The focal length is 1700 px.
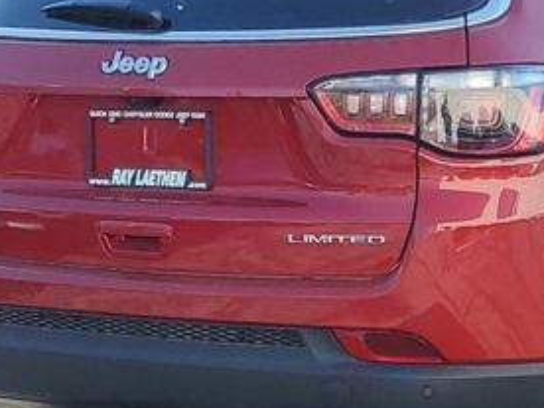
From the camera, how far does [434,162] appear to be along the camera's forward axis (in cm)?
353

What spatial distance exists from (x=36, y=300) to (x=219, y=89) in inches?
26.8

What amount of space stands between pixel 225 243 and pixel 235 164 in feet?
0.56

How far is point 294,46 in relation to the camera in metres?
3.68

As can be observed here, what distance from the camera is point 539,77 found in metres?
3.60

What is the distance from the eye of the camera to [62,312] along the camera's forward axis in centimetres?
393

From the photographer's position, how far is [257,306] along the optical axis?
12.0 ft

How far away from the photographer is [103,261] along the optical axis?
3.87 m

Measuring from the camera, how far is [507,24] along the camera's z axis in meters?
3.62

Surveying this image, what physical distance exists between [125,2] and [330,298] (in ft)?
2.94

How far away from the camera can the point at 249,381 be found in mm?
3665

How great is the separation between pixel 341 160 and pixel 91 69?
0.66 meters

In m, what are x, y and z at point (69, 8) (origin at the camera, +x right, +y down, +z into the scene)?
(-0.48, -0.46, 4.06)

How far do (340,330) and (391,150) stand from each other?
396 mm

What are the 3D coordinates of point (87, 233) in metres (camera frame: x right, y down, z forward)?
(-0.41, 0.07, 3.88)

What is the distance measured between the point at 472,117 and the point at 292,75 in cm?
40

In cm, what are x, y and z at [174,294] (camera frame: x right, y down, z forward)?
(-21, 20, 375)

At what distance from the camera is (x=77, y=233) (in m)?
3.89
